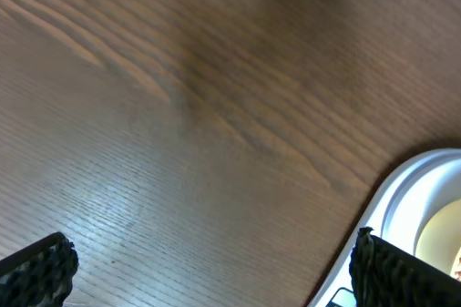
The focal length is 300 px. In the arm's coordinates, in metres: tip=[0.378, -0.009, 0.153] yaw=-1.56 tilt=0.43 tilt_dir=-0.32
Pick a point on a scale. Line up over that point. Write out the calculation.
Scale: at (445, 175)
Going straight down, the gripper lands at: (185, 177)
Error right in the image: about 0.210 m
Error up in the image: about 0.007 m
Image right, in the arm's axes = (cos(yaw), sin(yaw)) = (cos(-1.56), sin(-1.56)) = (0.011, -1.000)
Image up, in the arm's axes = (-sin(yaw), cos(yaw)) = (1.000, 0.011)
Move = error right * image right + error up * image up = 0.210 * (0.011, -1.000) + 0.007 * (1.000, 0.011) = (0.009, -0.210) m
Goal = tip + move = (0.378, -0.009) + (0.009, -0.210) = (0.387, -0.219) m
Length of the move = sqrt(0.009^2 + (-0.210)^2) = 0.210 m
Lined up to begin with (within 0.02 m)? 0.210 >= 0.02, so no
